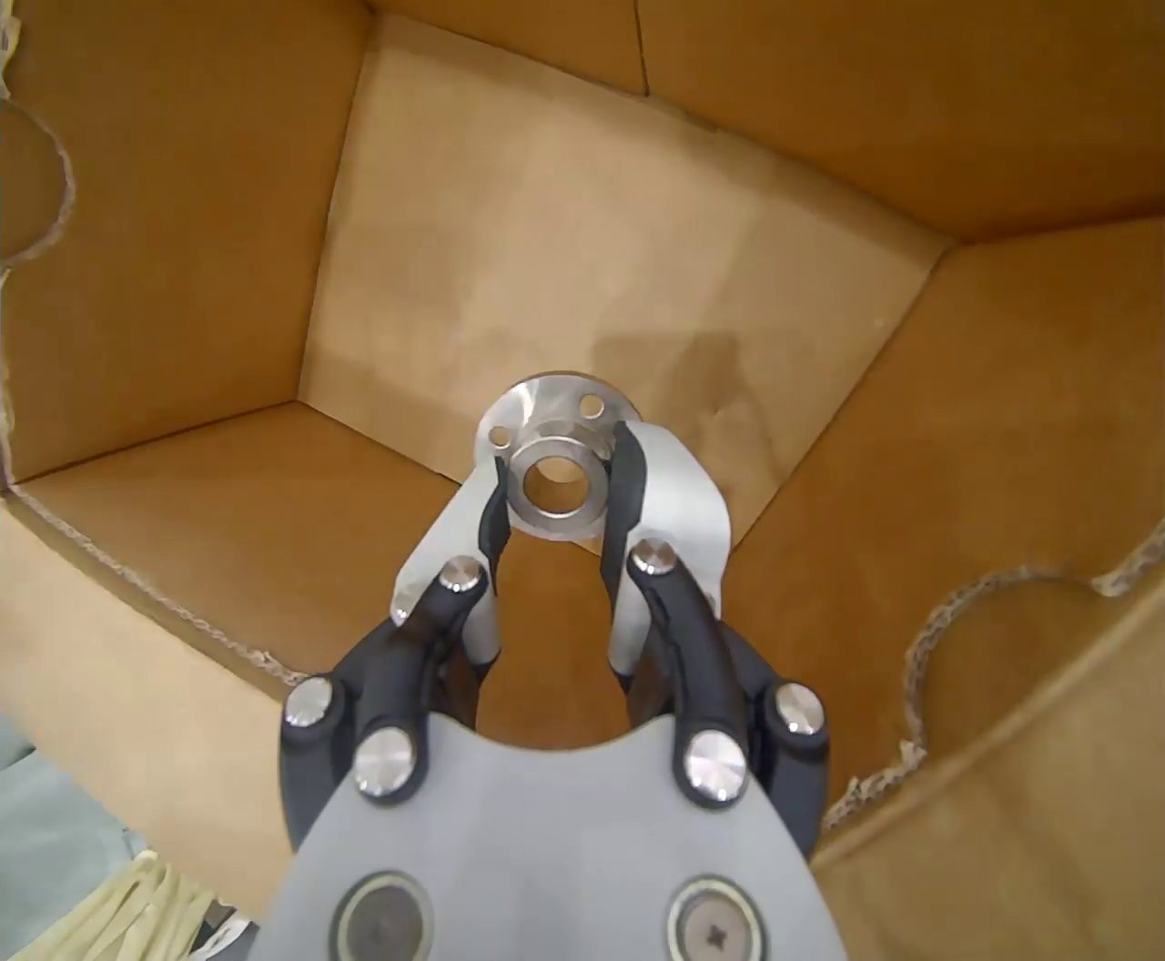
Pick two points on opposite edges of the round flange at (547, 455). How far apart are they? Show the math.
True size ~ 4.9 cm
Endpoints: (523, 529), (575, 373)
Size in pixels = sqrt((575 - 523)**2 + (529 - 373)**2) = 164 px
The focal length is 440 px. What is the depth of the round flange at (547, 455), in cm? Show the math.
Depth = focal length * true size / size in pixels = 440 * 4.9 / 164 = 13.1 cm
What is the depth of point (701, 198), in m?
0.193
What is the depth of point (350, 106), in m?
0.214
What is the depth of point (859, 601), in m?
0.138
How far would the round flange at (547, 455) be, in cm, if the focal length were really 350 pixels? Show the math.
Depth = focal length * true size / size in pixels = 350 * 4.9 / 164 = 10.5 cm
